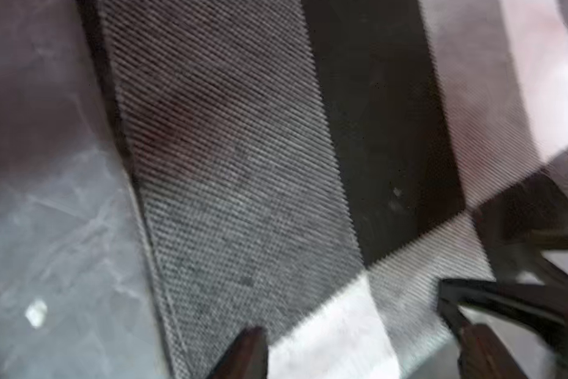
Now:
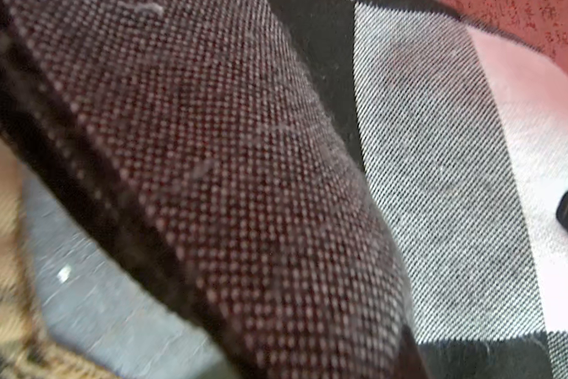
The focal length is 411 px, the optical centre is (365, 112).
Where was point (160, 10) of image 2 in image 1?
moved
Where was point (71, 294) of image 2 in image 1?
[51, 348]
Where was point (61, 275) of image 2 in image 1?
[32, 317]
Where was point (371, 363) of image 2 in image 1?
moved
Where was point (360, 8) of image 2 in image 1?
moved
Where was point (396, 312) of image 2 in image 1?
moved
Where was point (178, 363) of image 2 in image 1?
out of view
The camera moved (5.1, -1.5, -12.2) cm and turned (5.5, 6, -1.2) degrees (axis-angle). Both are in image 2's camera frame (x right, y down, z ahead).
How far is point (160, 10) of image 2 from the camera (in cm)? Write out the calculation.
Match in image 1: it moved, so can't triangulate
Depth: about 10.5 cm
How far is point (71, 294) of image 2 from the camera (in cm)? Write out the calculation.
Match in image 1: (51, 348)
Lens distortion: small, but non-square pixels can throw off triangulation
Depth: about 24.1 cm
